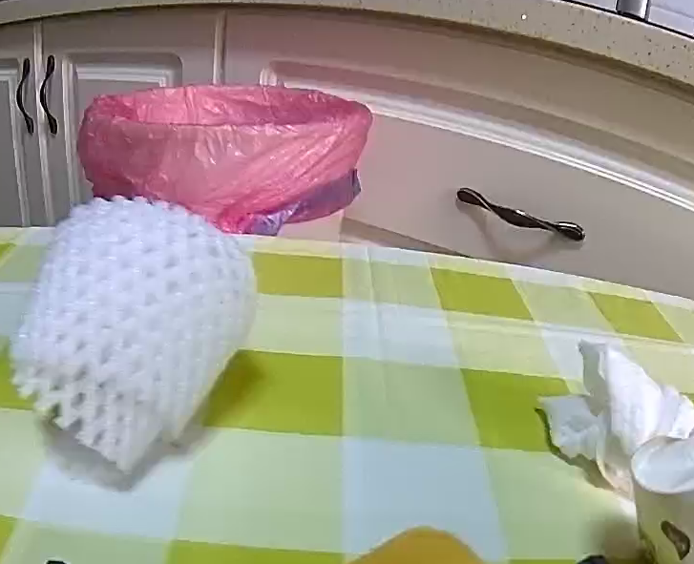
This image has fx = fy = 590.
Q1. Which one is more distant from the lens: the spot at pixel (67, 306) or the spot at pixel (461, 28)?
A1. the spot at pixel (461, 28)

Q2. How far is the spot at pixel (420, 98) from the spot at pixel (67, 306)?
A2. ~46.3 centimetres

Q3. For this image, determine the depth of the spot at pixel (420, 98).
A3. ~57.0 centimetres

